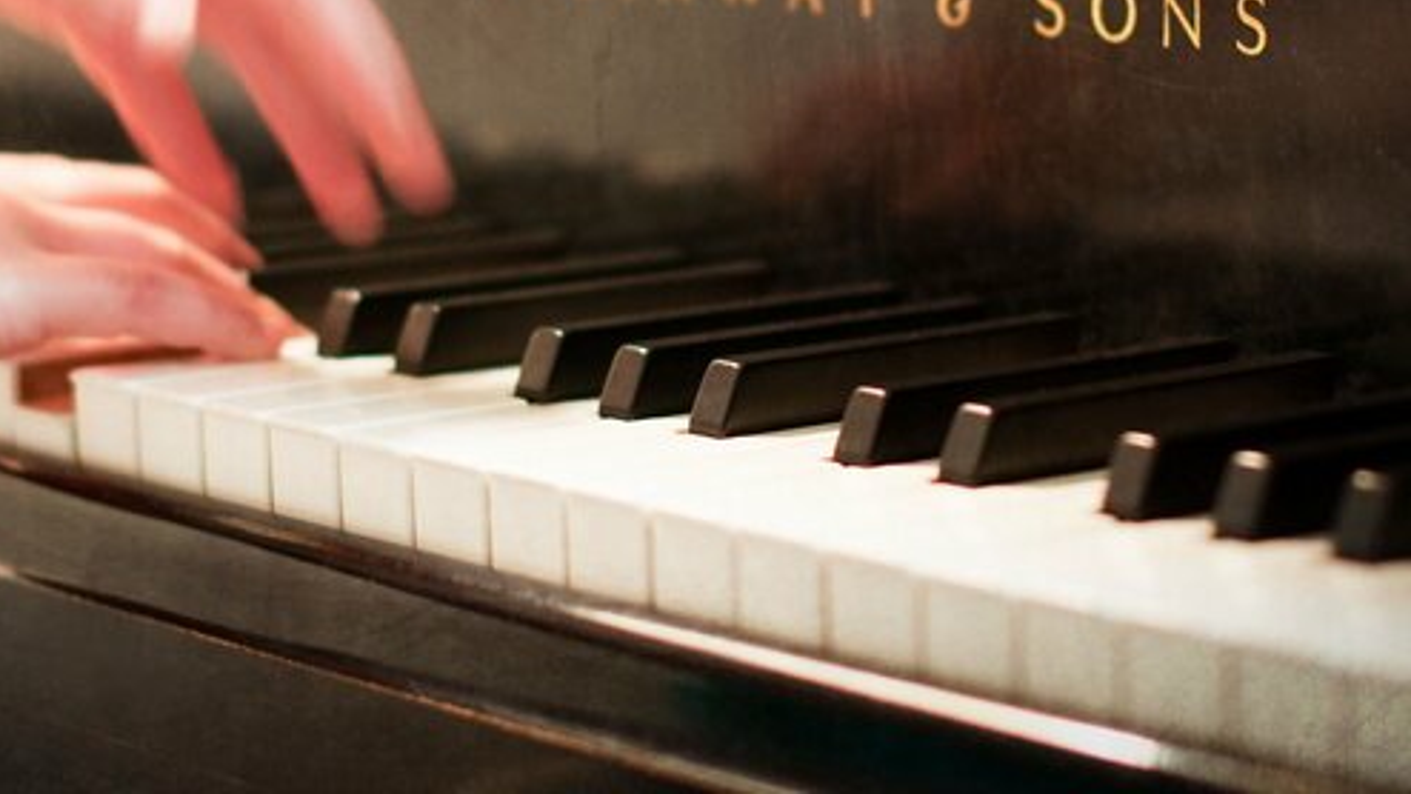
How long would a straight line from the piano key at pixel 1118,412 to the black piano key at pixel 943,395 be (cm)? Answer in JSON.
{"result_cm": 3.5}

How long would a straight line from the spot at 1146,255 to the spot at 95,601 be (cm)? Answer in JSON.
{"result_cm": 24.5}

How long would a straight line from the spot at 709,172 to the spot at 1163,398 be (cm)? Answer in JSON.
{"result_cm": 17.9}

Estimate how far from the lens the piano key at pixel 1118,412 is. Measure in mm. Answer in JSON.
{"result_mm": 810}

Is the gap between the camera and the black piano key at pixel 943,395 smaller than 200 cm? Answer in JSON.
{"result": true}

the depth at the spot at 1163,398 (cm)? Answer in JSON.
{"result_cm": 81.6}

